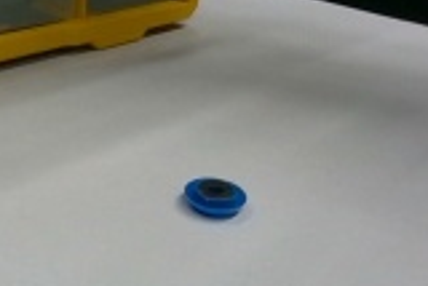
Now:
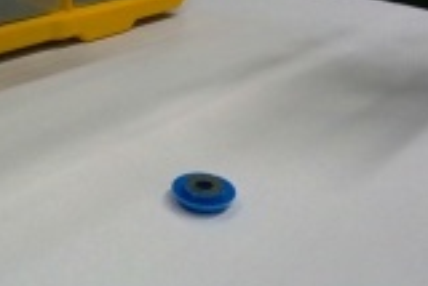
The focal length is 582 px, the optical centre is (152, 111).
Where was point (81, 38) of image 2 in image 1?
[94, 46]
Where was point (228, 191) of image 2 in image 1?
[239, 196]
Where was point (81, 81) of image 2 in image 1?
[94, 87]
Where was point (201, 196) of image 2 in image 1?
[213, 200]
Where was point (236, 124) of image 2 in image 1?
[246, 132]
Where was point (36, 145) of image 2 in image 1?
[50, 147]
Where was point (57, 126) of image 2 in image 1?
[71, 129]
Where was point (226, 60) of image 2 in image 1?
[235, 70]
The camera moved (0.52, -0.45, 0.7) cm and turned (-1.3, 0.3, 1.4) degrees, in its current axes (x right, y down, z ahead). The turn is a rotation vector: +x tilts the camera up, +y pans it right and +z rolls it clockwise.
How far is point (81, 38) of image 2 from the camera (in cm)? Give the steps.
Match in image 1: (94, 46)
Lens distortion: small
Corrected for the turn = (94, 46) rotated by (1.3, -0.3, -1.4) degrees = (89, 34)
Disparity in x = 89 - 81 = 8 px, too small to triangulate
Estimated depth ≈ 45.1 cm
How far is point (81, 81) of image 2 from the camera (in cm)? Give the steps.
Match in image 1: (94, 87)
Lens distortion: small
Corrected for the turn = (94, 87) rotated by (1.3, -0.3, -1.4) degrees = (90, 75)
Disparity in x = 90 - 81 = 9 px, too small to triangulate
Estimated depth ≈ 38.5 cm
